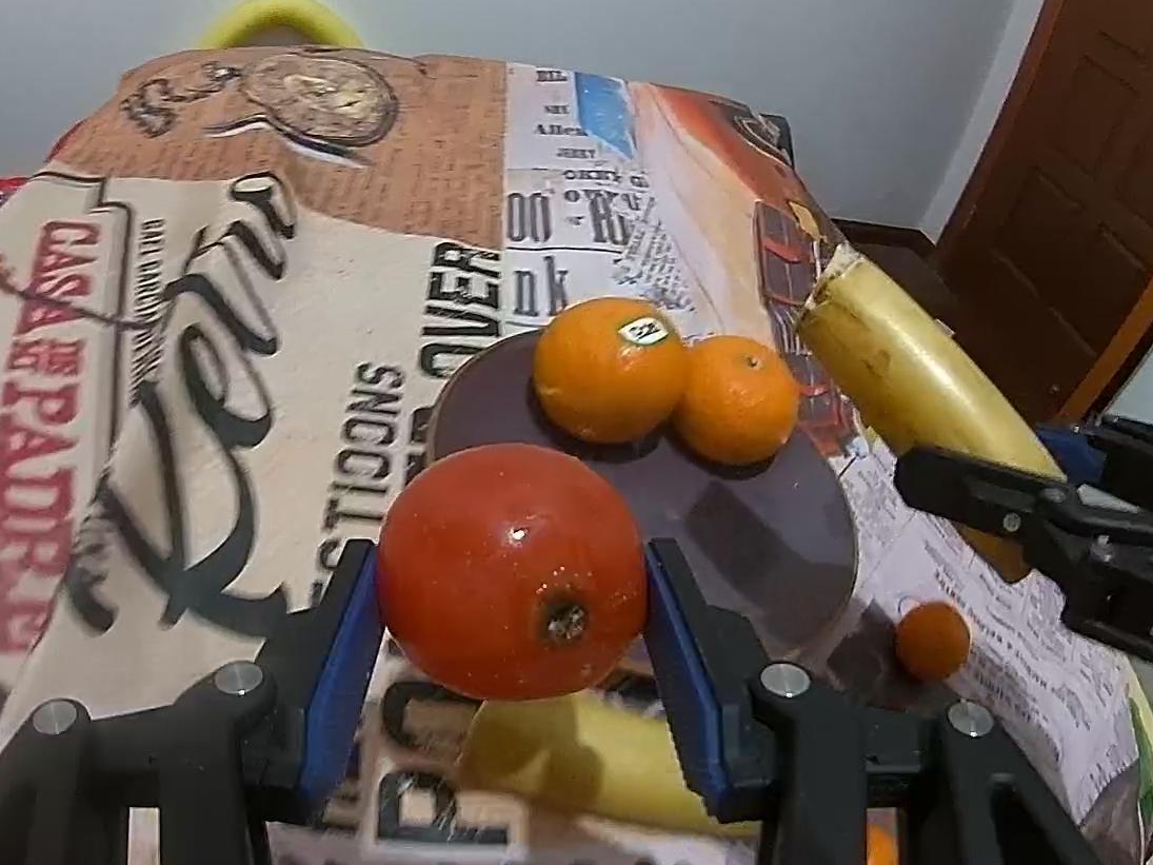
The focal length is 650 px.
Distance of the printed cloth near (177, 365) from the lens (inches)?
~9.7 inches
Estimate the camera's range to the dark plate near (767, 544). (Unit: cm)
~26.5 centimetres
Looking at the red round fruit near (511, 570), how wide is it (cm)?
~4.5 centimetres
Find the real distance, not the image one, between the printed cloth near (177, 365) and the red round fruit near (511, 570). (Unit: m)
~0.211 metres
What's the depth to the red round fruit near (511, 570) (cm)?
~9.6 centimetres
